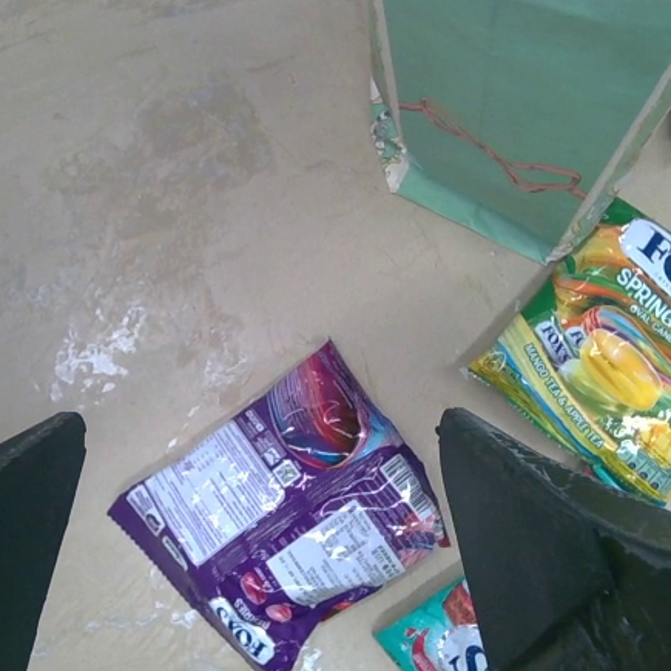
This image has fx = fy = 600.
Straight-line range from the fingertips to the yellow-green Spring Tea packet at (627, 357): 0.281 meters.
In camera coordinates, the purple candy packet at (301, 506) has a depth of 0.328 meters.
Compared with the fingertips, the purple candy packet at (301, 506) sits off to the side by 0.013 meters to the right.
